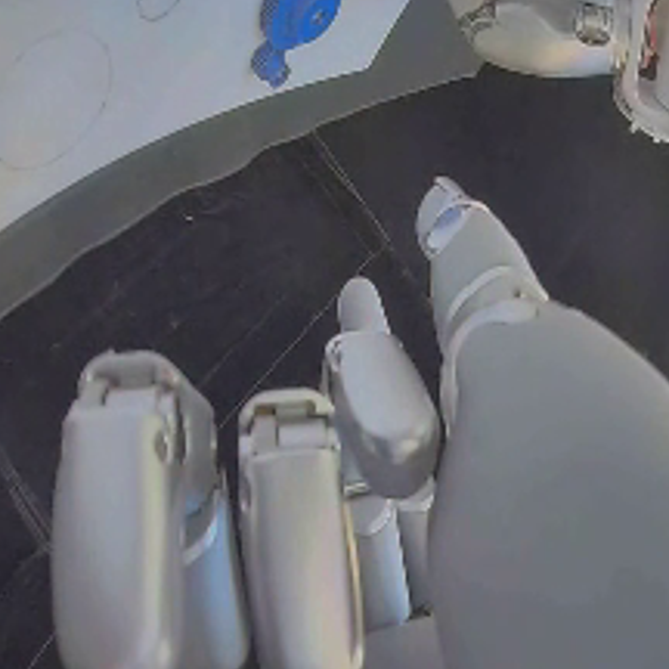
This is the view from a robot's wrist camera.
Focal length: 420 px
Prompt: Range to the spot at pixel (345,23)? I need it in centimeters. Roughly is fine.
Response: 32cm

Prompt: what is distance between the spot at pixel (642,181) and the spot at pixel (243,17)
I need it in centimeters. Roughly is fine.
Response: 104cm

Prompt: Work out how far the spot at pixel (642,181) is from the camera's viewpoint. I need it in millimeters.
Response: 840mm

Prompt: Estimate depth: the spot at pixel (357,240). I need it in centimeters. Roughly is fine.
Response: 93cm

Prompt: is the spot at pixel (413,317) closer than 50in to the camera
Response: yes

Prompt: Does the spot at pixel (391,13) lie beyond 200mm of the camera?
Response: yes

